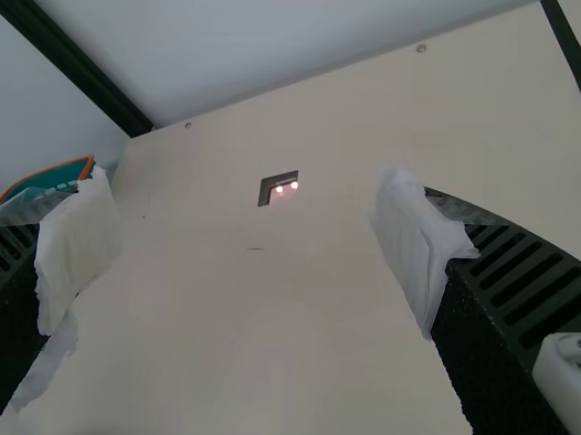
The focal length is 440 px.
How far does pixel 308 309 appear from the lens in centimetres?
50.6

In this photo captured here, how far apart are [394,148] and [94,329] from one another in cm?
51.3

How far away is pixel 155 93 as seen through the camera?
33.93 inches

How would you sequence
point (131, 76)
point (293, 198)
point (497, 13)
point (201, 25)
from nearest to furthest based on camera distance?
point (293, 198) → point (497, 13) → point (201, 25) → point (131, 76)

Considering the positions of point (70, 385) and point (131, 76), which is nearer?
point (70, 385)

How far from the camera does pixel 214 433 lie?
48.0 centimetres

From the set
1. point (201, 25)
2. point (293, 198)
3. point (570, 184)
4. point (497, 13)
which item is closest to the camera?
point (570, 184)

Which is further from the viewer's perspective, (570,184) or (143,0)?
(143,0)

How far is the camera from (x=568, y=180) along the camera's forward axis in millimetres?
448

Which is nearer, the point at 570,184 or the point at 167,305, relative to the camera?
the point at 570,184

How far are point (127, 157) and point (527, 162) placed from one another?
2.334 ft

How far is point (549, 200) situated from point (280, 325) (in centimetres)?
31.6

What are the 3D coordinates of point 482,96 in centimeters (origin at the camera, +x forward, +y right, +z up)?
(54.6, 24.0, 15.2)

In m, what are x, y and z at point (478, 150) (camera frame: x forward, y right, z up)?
(0.509, 0.219, 0.078)

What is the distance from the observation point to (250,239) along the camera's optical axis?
1.973 ft

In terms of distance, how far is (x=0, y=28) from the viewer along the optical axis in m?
0.744

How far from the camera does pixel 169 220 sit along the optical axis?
2.306ft

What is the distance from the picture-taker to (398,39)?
70.6 centimetres

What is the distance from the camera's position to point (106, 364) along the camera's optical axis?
602 mm

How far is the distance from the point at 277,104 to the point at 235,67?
0.131 metres

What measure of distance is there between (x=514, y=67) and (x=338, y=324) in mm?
387

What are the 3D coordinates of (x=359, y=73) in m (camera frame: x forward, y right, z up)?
(0.675, 0.107, 0.226)

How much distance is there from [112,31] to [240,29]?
0.780ft
